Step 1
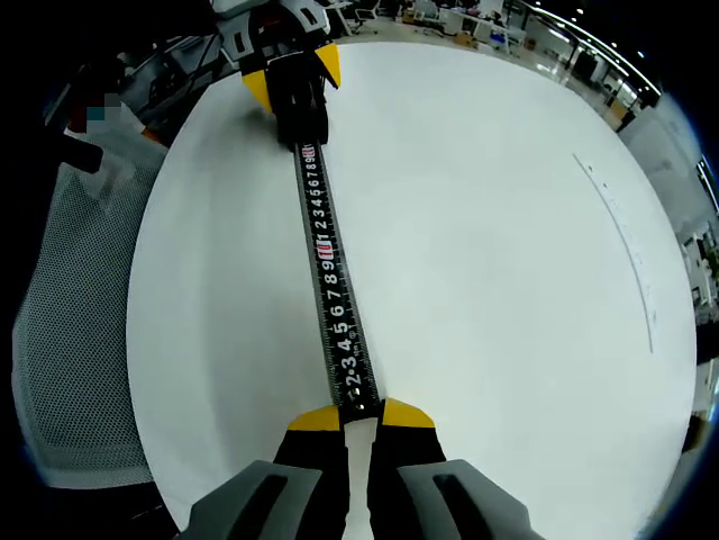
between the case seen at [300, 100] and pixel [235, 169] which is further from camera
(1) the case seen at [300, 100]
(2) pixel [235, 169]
2
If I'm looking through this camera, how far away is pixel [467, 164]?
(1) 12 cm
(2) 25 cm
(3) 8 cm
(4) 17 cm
4
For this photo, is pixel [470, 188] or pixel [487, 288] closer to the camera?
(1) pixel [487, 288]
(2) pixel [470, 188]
1
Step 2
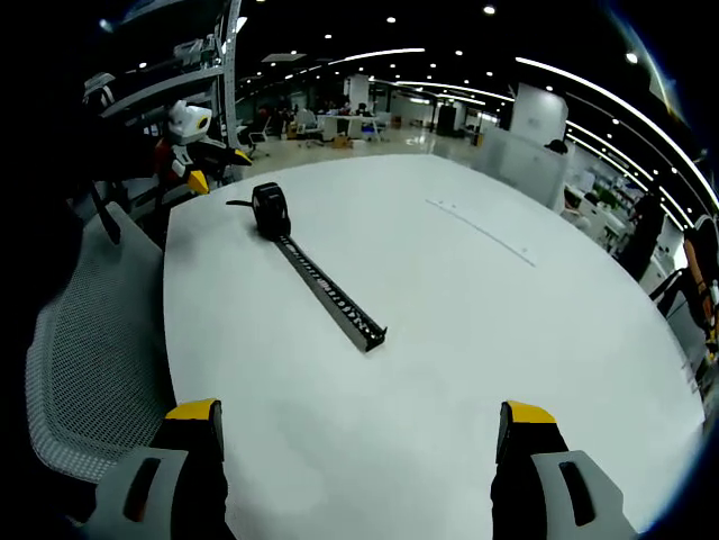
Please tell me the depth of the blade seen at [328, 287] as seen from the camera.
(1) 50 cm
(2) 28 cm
2
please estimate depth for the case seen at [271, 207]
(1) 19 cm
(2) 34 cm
2
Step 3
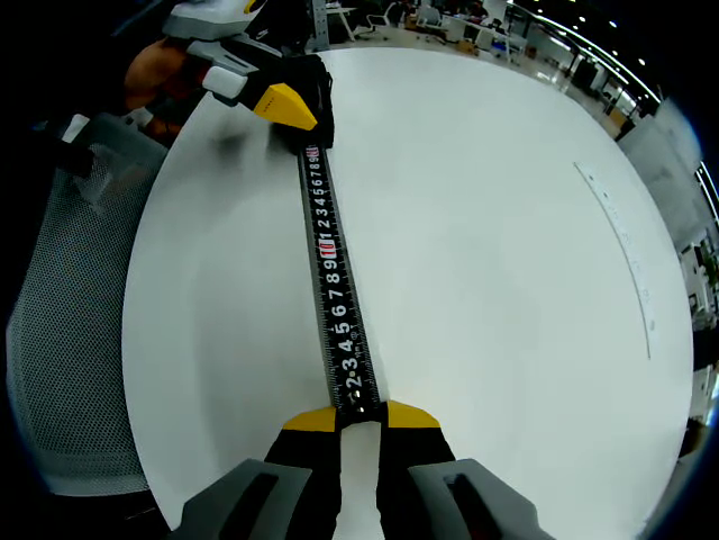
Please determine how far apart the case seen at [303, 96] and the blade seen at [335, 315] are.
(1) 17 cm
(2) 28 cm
1
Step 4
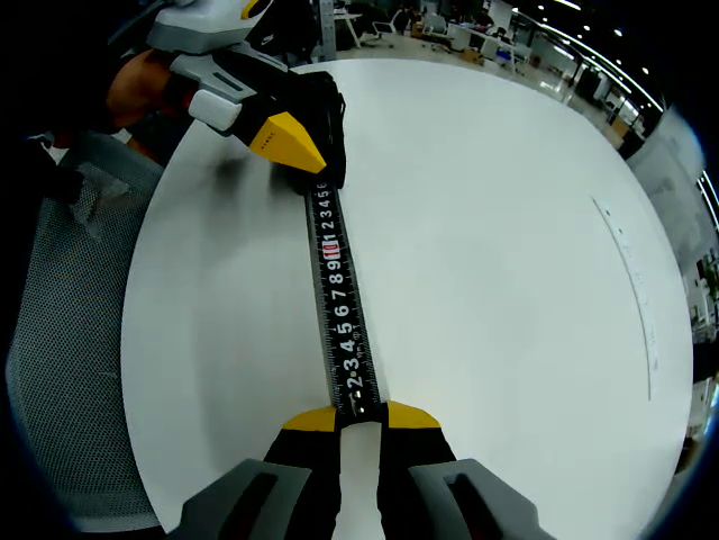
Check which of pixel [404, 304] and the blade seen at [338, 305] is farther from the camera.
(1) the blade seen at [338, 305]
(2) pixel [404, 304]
2
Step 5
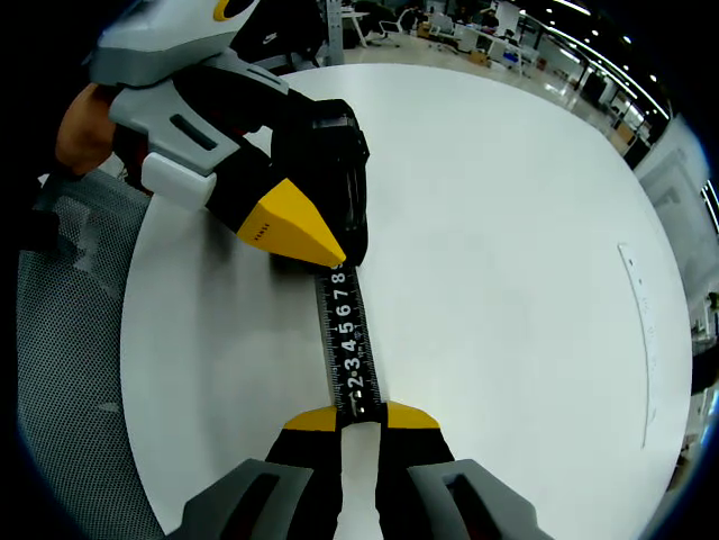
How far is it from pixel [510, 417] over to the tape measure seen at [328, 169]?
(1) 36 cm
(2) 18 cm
2
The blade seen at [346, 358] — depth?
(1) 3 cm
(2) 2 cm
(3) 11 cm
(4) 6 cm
3
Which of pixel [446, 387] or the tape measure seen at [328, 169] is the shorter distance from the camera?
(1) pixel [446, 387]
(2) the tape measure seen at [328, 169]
2
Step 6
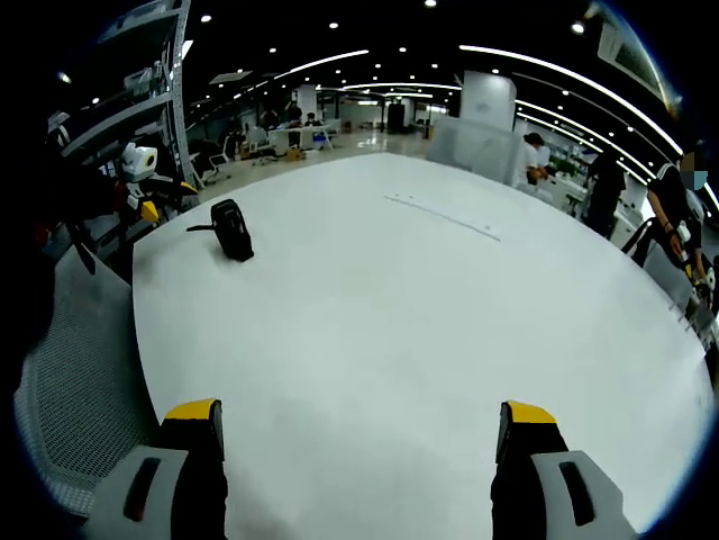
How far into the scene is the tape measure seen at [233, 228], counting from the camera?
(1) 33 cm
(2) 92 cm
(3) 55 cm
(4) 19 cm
1
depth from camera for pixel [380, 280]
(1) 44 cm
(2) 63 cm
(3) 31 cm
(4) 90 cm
3
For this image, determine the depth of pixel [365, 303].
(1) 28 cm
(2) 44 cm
1
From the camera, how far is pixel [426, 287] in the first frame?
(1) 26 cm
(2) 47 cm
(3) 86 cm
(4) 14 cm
4
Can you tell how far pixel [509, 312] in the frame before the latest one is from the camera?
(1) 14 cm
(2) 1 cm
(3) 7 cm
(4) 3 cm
1
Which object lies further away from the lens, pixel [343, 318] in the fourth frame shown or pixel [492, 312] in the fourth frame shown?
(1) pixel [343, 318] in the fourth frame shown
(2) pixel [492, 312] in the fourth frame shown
2
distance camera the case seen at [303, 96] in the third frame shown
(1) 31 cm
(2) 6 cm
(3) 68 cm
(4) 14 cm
4
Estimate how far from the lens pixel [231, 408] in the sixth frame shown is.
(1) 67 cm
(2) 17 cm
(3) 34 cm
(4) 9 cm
2
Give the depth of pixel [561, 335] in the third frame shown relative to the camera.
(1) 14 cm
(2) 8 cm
1
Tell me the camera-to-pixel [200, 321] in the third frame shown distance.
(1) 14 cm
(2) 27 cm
1
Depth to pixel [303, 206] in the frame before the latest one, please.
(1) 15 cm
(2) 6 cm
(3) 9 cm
3
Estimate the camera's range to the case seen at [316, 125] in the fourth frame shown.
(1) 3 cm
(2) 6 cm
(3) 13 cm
3
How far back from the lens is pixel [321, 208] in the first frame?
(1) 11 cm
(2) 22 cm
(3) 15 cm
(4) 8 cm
3
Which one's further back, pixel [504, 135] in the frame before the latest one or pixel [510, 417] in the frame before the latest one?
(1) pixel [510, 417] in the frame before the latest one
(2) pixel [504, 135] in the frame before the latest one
2
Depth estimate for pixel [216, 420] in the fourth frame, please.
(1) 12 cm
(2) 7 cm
1
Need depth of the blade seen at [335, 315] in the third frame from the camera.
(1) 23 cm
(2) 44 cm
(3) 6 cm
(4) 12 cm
4
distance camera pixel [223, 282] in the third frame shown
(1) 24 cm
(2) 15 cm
2
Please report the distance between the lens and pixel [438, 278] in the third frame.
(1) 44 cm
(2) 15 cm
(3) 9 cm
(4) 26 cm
2
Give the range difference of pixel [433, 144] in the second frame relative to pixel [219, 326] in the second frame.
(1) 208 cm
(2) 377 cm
2
